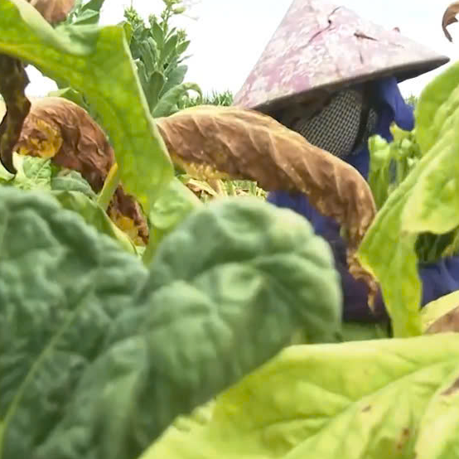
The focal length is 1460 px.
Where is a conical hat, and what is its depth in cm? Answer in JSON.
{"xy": [329, 55], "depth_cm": 288.9}
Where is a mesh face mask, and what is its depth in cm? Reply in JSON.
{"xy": [340, 124], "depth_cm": 302.5}
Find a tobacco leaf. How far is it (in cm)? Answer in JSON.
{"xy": [272, 166], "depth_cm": 162.5}
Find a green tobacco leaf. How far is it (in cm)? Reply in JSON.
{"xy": [303, 432], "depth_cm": 143.8}
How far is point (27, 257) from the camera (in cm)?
129.9
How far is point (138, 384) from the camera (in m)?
1.211
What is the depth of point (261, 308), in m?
1.232
